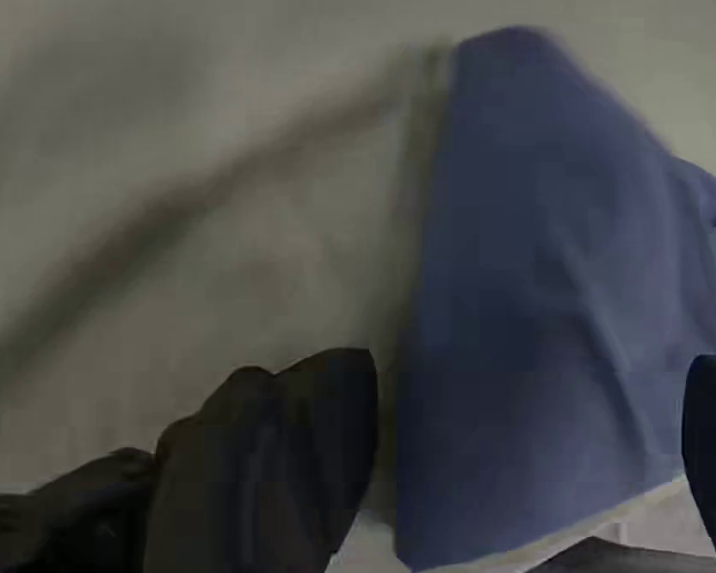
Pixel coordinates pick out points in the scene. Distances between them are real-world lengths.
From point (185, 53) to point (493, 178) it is 85 mm.
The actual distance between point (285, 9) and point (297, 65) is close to 18 mm.
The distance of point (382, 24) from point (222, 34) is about 57 mm.
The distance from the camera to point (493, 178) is 123 mm.
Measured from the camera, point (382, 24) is 143 mm away.
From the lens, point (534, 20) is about 194 mm away.
